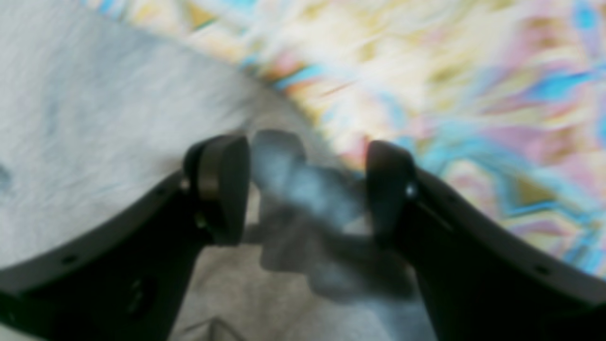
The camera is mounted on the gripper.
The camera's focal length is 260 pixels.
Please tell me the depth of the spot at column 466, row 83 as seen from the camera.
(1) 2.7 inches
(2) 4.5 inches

2

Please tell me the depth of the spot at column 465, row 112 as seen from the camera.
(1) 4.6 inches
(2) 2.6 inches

1

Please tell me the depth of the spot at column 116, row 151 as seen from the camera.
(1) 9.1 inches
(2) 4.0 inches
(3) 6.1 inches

3

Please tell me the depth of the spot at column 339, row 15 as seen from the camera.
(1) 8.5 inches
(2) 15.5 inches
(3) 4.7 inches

3

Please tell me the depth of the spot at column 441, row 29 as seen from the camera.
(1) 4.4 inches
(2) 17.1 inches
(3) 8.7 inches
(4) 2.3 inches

1

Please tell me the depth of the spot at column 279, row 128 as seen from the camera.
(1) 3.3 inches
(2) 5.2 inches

2

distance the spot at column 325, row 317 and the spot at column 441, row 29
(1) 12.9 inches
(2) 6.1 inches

2

